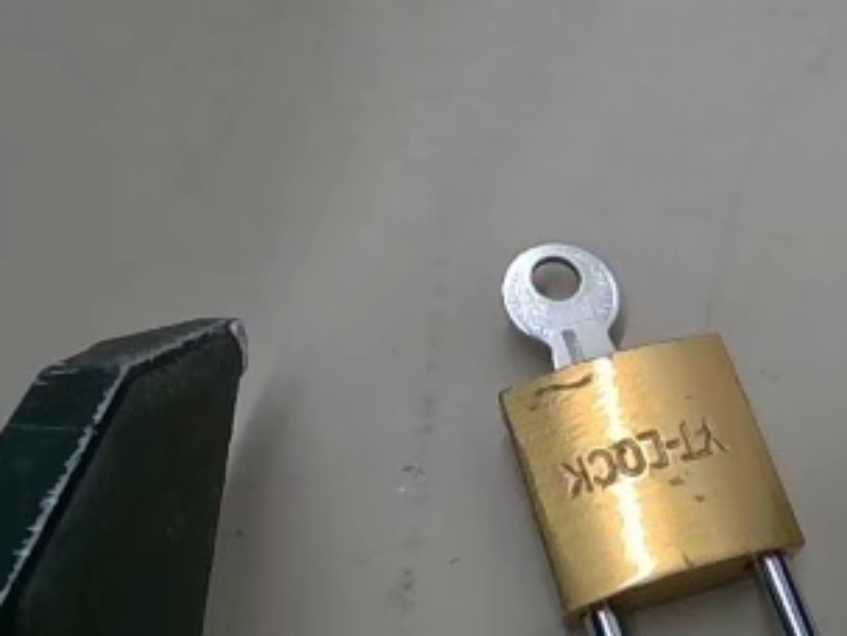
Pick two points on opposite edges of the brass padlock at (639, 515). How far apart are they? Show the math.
True size ≈ 2.2 cm
Endpoints: (543, 545), (775, 475)
Apparent size = sqrt((775 - 543)^2 + (545 - 475)^2) = 242 px
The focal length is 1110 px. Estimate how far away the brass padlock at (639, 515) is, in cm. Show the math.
Depth = focal length * true size / apparent size = 1110 * 2.2 / 242 = 10.1 cm
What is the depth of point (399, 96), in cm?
13.1
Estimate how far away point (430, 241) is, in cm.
12.1
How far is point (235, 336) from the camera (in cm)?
10.3
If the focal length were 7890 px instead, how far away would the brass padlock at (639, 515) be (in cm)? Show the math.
Depth = focal length * true size / apparent size = 7890 * 2.2 / 242 = 71.7 cm
